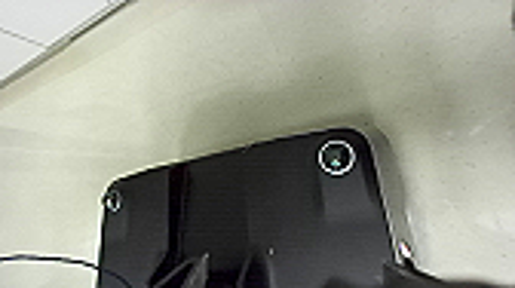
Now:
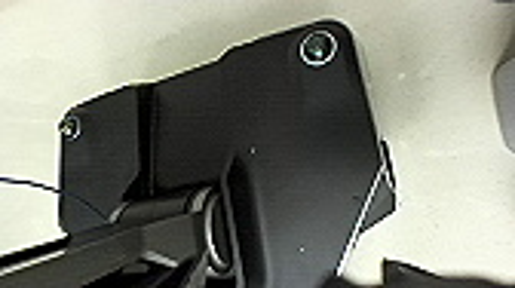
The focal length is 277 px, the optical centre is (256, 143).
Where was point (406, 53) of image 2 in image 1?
[438, 134]
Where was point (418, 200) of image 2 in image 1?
out of view
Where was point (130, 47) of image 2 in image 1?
[170, 111]
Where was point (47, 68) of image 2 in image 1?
[101, 125]
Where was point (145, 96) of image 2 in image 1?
[175, 179]
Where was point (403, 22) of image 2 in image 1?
[434, 103]
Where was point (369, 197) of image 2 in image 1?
out of view
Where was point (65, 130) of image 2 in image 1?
[108, 203]
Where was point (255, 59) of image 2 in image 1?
[277, 159]
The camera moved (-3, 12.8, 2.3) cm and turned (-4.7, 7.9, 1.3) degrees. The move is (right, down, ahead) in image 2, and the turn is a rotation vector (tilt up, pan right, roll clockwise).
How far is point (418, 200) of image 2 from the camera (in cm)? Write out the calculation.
Match in image 1: out of view, so can't triangulate
Depth by eye ≈ 61.9 cm
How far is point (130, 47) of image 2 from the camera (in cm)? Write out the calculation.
Match in image 1: (170, 111)
Lens distortion: small
With the camera's turn undone = (170, 111) rotated by (4.7, -7.9, -1.3) degrees = (123, 88)
Shift in y = 88 − 47 = 41 px
Pixels from centre = 88 − 143 = -55 px
Depth = (focal length × move down − pixels from centre × move ahead) / shift = (277 × 12.8 − (-55) × 2.3) / 41 = (3545.6 − (-126.5)) / 41 = 3672.1 / 41 = 89.6 cm
